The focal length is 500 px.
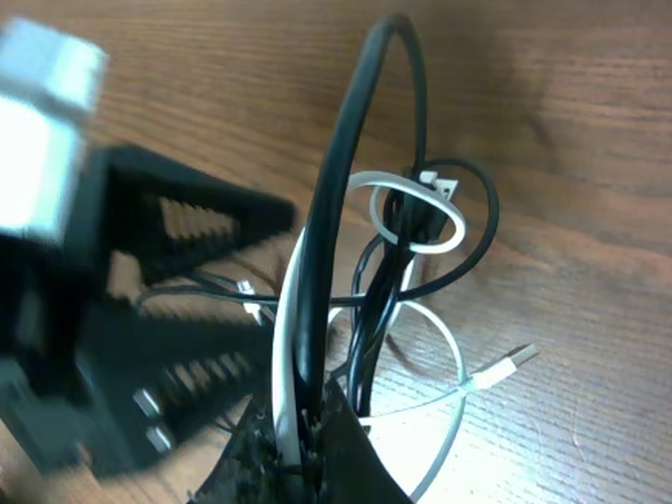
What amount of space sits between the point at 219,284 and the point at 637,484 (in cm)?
27.5

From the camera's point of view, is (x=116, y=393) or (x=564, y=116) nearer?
(x=116, y=393)

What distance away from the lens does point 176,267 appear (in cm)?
21.7

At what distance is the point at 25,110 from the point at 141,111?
36.3cm

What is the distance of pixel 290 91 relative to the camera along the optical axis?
35.8 centimetres

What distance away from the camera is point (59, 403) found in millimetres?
129

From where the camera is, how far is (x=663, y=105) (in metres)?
0.255

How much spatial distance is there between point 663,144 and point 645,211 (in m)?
0.033

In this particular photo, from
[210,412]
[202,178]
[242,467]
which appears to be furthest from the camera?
[202,178]

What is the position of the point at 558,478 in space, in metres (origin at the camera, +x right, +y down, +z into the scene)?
(0.112, 0.115, 0.266)

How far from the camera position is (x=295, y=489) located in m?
0.062

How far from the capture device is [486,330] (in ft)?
0.941

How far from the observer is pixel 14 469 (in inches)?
19.64

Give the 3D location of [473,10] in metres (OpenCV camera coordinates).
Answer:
(0.080, -0.142, 0.299)

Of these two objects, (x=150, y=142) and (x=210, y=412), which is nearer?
(x=210, y=412)

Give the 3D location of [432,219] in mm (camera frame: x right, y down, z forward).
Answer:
(50, -17, 272)

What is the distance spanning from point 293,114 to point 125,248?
18.8 centimetres

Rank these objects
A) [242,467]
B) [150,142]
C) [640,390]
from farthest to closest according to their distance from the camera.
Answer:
[150,142], [640,390], [242,467]

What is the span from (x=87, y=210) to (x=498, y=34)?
24.5 cm

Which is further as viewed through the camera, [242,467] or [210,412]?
[210,412]

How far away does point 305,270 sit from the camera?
3.80 inches

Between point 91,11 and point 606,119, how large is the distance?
18.65 inches

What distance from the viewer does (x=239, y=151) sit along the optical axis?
0.377m
